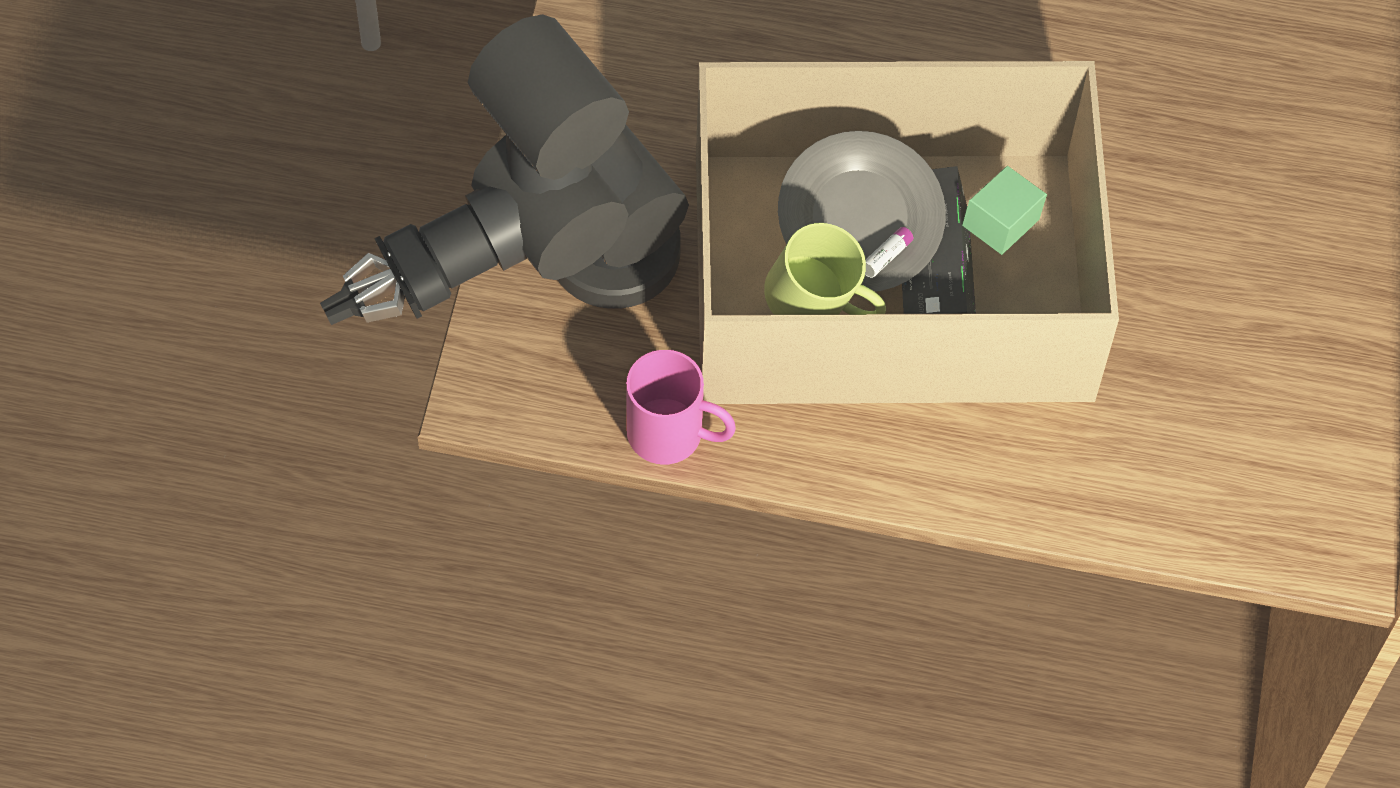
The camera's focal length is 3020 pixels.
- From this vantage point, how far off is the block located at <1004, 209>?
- It's about 3.01m away.
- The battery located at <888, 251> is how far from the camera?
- I'd estimate 3.00m.
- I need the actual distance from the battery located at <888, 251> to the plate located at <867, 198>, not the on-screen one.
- roughly 0.07m
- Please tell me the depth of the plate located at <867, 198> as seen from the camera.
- Its depth is about 3.05m.
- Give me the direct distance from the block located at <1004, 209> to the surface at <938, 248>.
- approx 0.08m
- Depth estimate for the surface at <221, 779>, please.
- That's 3.79m.
